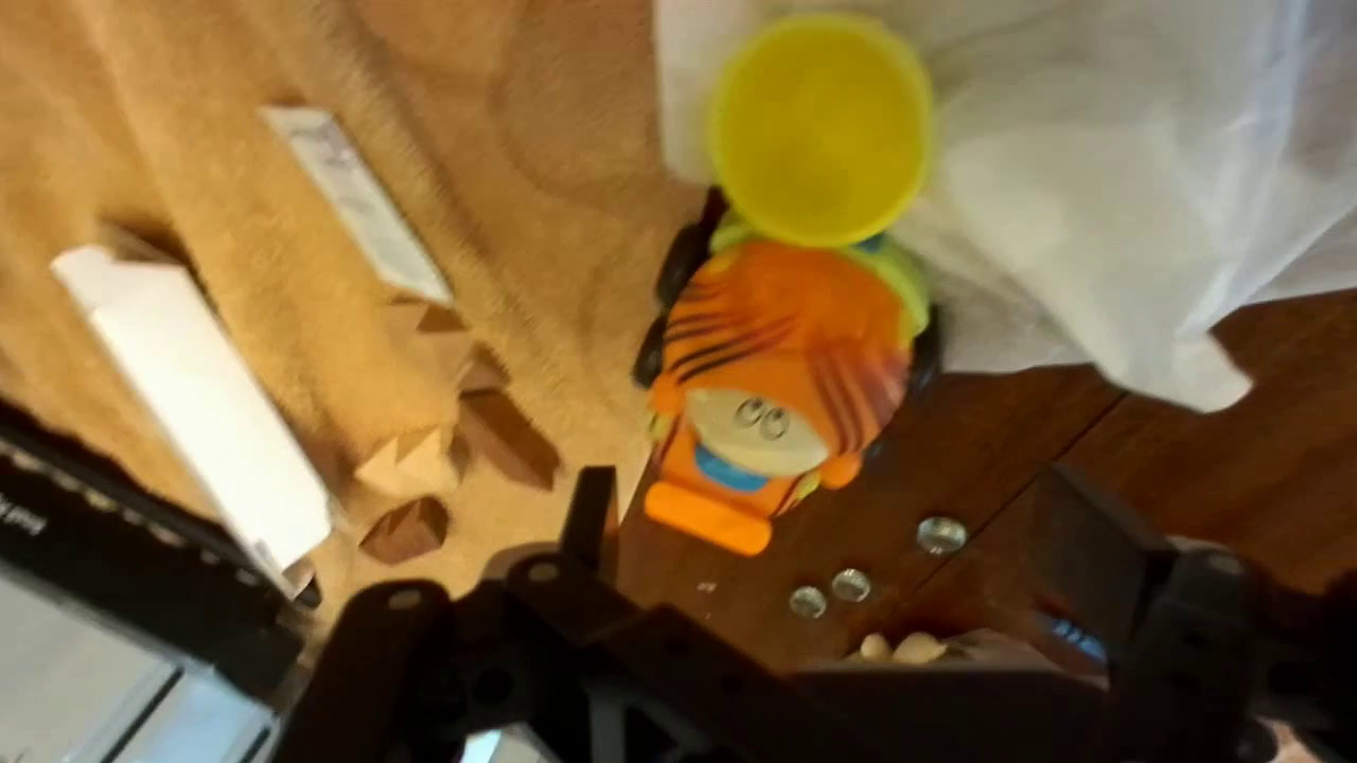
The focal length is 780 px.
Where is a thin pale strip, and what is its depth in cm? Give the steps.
Position in the image: (360, 202)
Endpoints: (292, 107), (430, 302)
Span in pixels = √((430 - 292)² + (302 - 107)²) = 239 px
Actual span ≈ 9.5 cm
Depth = focal length × actual span / span in pixels = 780 × 9.5 / 239 = 31.0 cm
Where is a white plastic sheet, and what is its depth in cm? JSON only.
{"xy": [1060, 212], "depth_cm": 20.5}
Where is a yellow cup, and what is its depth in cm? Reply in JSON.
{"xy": [822, 127], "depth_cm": 21.8}
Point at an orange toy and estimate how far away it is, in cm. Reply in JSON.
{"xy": [785, 360], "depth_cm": 23.8}
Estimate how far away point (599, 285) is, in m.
0.316
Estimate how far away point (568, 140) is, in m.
0.275
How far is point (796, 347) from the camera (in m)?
0.236
